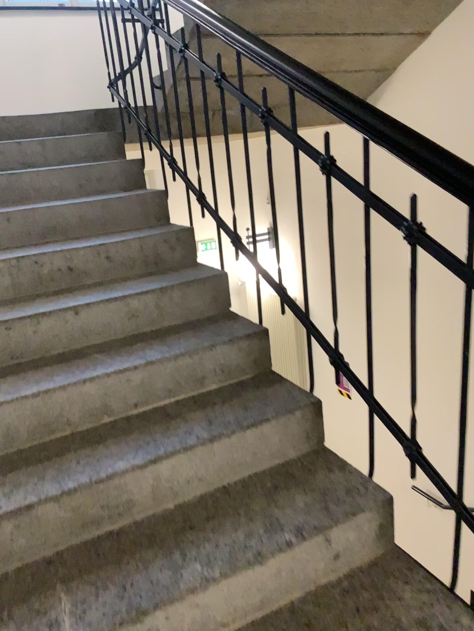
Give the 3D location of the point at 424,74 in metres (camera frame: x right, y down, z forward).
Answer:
(1.17, -1.46, 3.29)

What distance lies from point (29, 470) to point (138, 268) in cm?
97

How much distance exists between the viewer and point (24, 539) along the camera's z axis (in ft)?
4.07

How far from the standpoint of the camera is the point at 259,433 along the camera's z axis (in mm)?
1501

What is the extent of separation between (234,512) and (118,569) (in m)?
0.31

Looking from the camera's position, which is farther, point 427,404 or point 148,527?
point 427,404

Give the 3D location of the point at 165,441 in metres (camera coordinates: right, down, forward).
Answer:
(-0.19, 0.36, 1.44)

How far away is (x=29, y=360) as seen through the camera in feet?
5.68

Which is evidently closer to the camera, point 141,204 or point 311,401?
point 311,401

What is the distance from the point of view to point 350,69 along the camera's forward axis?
3.34 m

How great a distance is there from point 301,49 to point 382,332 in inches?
89.6

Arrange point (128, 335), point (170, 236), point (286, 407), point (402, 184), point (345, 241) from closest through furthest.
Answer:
point (286, 407) → point (128, 335) → point (170, 236) → point (402, 184) → point (345, 241)

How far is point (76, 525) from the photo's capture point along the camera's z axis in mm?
1299

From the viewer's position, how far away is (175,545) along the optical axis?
126 cm

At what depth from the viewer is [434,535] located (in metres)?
3.99

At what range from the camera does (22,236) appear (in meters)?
2.19

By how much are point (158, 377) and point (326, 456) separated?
1.84ft

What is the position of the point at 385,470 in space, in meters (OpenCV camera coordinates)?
(1.26, 1.38, 4.48)

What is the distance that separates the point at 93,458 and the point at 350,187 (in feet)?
3.14

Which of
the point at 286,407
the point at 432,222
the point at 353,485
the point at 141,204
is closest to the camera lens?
the point at 353,485

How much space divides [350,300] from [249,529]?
3.53 metres

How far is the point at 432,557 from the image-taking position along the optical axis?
3.86 meters

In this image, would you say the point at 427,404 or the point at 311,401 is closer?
the point at 311,401
